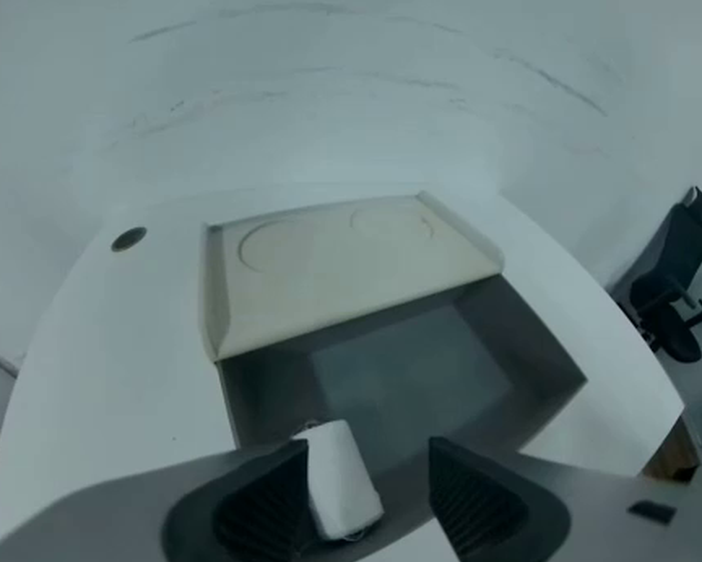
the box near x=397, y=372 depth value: 18.5 cm.
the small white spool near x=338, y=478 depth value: 9.9 cm.
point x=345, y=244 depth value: 20.6 cm.
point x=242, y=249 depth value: 19.4 cm.
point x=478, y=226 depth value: 39.5 cm.
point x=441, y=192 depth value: 48.1 cm.
